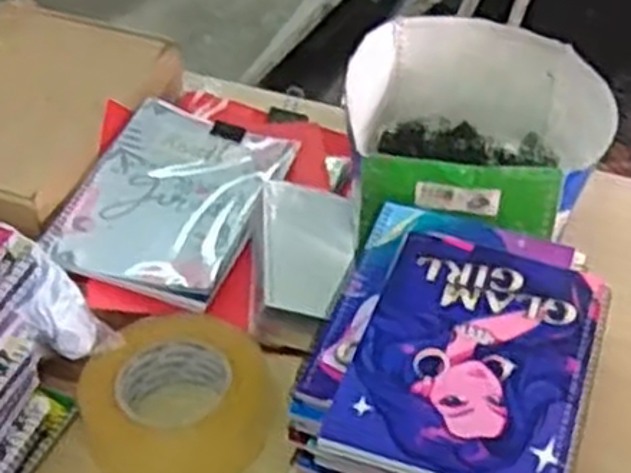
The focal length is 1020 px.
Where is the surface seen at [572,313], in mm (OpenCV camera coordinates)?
(178, 53, 707)

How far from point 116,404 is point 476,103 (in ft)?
1.601

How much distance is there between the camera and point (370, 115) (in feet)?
3.237

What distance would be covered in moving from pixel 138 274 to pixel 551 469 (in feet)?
1.332

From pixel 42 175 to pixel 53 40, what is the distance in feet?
0.714

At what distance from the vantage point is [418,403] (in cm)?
64.6

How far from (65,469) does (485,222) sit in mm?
366

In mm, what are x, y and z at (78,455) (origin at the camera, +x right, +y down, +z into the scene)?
(-171, 158, 733)

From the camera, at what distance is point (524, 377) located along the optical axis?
65.9cm

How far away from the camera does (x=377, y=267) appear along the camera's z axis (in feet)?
2.425

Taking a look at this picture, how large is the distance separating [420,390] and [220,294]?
0.250m

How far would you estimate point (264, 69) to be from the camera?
9.166ft

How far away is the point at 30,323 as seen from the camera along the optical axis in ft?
2.443

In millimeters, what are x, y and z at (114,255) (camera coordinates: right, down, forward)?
(-174, 17, 878)

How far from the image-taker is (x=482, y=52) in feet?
3.196

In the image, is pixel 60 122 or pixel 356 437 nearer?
pixel 356 437

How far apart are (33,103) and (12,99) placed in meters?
0.026

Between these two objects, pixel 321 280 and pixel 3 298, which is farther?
pixel 321 280

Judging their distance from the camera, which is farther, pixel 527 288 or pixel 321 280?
pixel 321 280

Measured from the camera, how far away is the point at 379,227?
0.779m

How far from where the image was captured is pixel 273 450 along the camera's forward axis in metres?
0.762

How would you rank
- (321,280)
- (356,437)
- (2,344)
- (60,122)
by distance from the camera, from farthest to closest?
(60,122) → (321,280) → (2,344) → (356,437)

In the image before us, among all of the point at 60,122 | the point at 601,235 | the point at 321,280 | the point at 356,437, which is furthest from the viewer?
the point at 60,122
